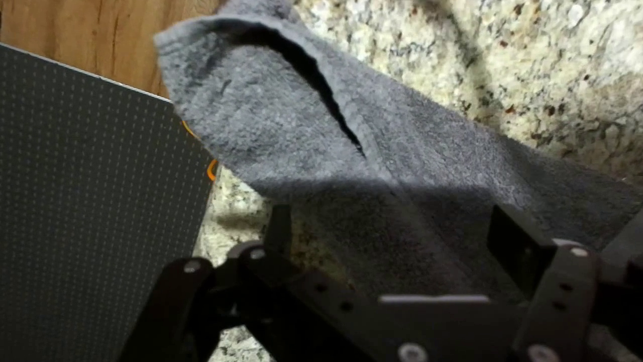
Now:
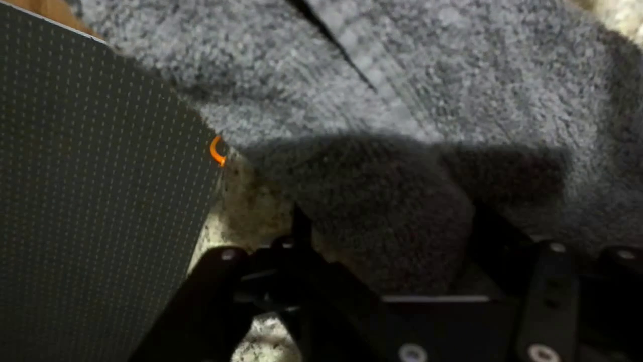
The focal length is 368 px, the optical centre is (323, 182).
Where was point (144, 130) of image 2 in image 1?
[148, 157]
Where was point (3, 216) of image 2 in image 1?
[19, 242]
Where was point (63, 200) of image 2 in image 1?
[74, 224]
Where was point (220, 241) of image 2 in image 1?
[212, 233]
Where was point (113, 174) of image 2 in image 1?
[120, 198]
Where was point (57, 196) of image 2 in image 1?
[69, 221]
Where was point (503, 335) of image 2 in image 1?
on the gripper
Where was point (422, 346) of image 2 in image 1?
on the gripper
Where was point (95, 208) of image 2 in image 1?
[104, 231]
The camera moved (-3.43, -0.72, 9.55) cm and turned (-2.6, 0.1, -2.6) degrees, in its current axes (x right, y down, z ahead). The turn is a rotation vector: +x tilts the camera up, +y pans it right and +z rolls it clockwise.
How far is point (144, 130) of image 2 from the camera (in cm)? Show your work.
Match in image 1: (148, 157)
Lens distortion: small
Corrected for the turn = (148, 157) rotated by (2.6, -0.1, 2.6) degrees = (148, 132)
Shift in x = 148 − 144 = 4 px, too small to triangulate
Depth ≈ 103.4 cm
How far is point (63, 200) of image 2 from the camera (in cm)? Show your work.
Match in image 1: (74, 224)
Lens distortion: small
Corrected for the turn = (74, 224) rotated by (2.6, -0.1, 2.6) degrees = (73, 196)
Shift in x = 73 − 63 = 10 px
Pixels from centre = 73 − 323 = -250 px
Depth = (focal length × move right − pixels from centre × move ahead) / shift = (368 × (-3.43) − (-250) × 9.55) / 10 = (-1262.24 − (-2387.5)) / 10 = 1125.26 / 10 = 112.5 cm
